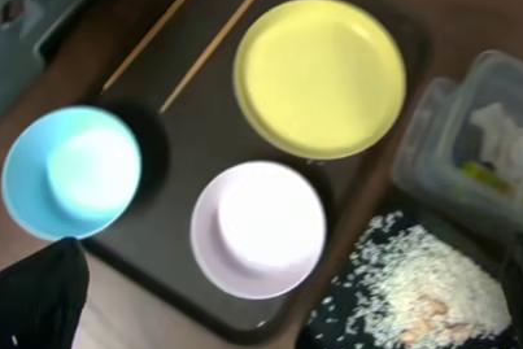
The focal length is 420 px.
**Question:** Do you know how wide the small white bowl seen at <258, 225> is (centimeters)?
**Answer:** 12.0 cm wide.

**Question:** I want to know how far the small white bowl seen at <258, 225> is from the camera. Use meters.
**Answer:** Its depth is about 0.419 m.

